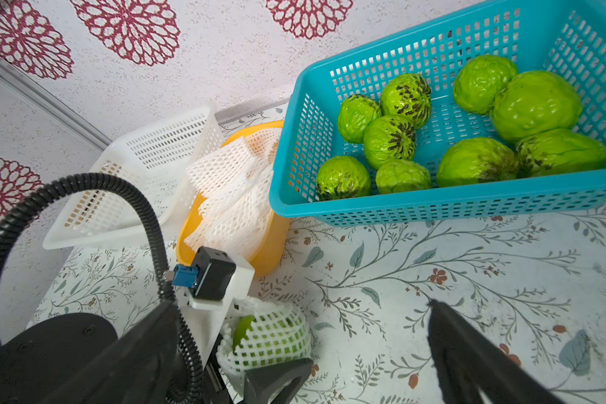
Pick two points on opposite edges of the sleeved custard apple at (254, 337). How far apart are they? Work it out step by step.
Physical size ≈ 8.5 cm
Opposite edges: (216, 356), (304, 313)
Size in the image = √((304 - 216)² + (356 - 313)²) = 98 px
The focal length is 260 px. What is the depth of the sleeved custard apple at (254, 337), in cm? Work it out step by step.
Distance = focal length · physical size / size in the image = 260 · 8.5 / 98 = 22.6 cm
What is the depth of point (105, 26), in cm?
55.7
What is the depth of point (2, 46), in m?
0.604
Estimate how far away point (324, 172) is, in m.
0.332
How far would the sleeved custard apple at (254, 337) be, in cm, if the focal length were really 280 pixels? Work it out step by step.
Distance = focal length · physical size / size in the image = 280 · 8.5 / 98 = 24.3 cm
